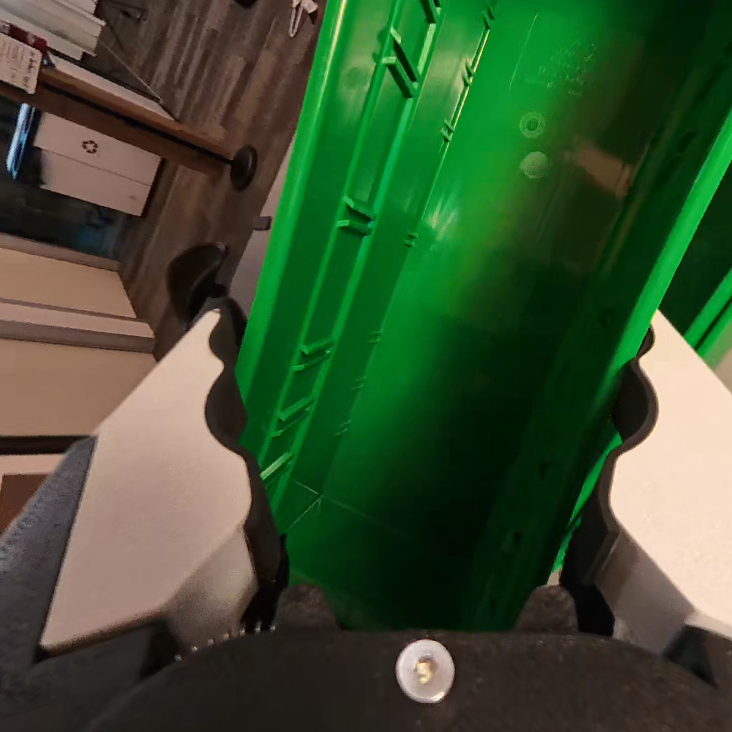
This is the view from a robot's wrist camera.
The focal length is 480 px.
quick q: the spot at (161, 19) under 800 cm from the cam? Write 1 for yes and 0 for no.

1

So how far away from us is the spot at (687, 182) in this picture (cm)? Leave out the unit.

10.1

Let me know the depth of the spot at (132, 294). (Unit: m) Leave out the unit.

3.855

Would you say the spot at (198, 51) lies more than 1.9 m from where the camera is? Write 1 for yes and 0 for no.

1

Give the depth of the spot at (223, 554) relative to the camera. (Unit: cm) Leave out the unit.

7.0

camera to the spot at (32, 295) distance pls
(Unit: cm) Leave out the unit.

329.6

